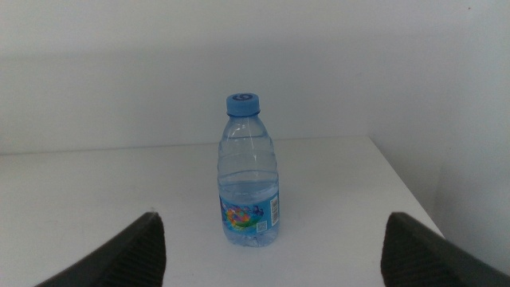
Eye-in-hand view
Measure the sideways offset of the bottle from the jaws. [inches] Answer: It comes to 0.5 inches to the left.
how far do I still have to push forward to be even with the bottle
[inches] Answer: That'd be 8.9 inches.
